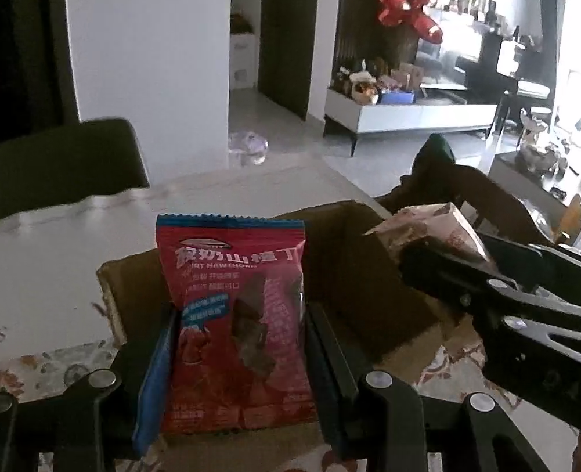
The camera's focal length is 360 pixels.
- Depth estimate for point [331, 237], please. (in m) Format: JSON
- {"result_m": 0.34}
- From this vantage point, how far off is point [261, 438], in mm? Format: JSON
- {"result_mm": 285}
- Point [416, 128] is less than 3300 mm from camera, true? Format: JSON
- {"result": true}
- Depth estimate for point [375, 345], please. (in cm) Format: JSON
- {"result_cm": 35}
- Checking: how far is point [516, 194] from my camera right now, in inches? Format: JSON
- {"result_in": 68}
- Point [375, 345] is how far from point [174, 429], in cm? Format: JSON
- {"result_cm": 29}
